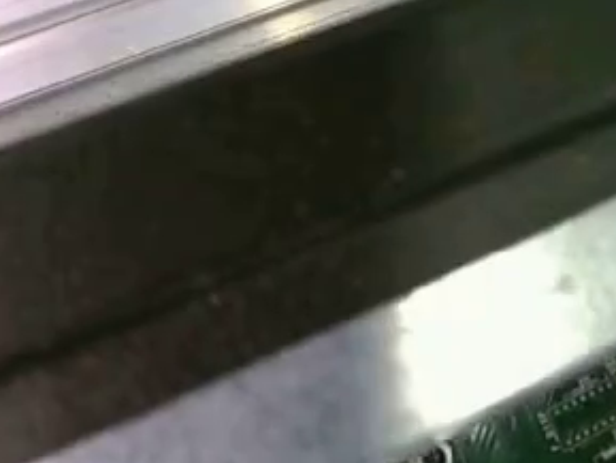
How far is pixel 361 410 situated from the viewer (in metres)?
0.036

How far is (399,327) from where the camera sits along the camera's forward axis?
0.037 m

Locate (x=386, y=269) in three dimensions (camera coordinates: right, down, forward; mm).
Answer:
(3, 2, 37)

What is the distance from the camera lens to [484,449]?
199 mm

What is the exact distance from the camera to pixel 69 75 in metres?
0.198

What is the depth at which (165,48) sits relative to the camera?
0.203m

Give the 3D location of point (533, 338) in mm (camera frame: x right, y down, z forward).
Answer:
(10, 5, 38)

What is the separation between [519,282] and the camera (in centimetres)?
3.8

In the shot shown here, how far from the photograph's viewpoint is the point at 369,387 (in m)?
0.036

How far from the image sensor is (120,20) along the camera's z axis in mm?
202

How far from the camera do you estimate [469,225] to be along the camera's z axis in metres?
0.038
